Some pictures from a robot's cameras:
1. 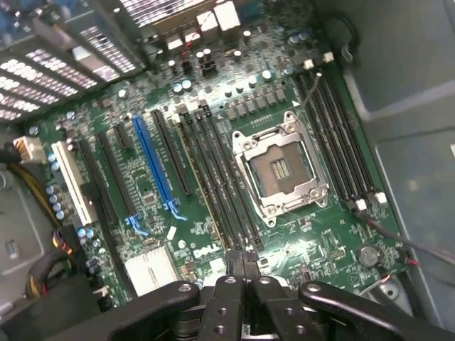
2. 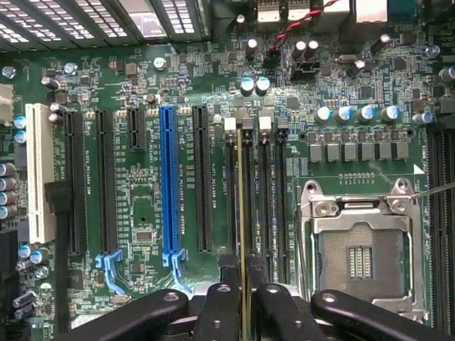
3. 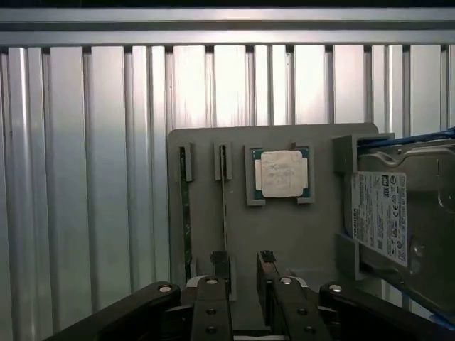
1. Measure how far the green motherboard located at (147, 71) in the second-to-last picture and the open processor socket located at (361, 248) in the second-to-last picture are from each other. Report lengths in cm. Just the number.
17.5
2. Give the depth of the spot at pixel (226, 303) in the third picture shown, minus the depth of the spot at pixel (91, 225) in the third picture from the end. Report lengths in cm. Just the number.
-19.6
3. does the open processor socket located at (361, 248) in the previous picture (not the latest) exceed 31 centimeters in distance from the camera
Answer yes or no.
no
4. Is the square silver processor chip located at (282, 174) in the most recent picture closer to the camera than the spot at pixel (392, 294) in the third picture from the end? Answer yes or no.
yes
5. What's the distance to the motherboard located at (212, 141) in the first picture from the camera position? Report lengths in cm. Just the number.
28.4
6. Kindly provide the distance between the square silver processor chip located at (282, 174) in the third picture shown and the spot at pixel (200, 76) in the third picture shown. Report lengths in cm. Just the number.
12.4
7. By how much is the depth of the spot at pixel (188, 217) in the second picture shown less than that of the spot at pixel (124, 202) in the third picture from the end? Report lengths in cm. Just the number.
7.7
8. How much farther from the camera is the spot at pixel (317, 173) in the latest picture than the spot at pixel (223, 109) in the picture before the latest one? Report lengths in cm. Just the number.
6.8
